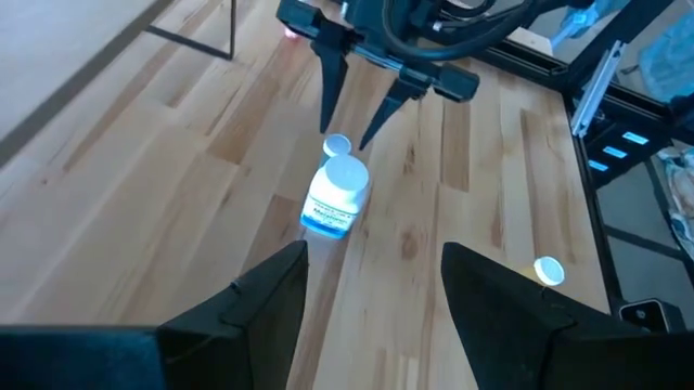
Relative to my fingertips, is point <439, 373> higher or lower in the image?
lower
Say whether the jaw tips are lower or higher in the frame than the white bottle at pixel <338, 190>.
lower
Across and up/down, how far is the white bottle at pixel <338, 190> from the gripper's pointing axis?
0.8 inches left, then 1.5 inches down
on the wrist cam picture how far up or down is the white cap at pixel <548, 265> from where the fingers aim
4.7 inches down
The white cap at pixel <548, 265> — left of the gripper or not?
no
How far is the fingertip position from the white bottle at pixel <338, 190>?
approx. 7.2 inches
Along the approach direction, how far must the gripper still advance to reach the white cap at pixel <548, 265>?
approx. 7.7 inches
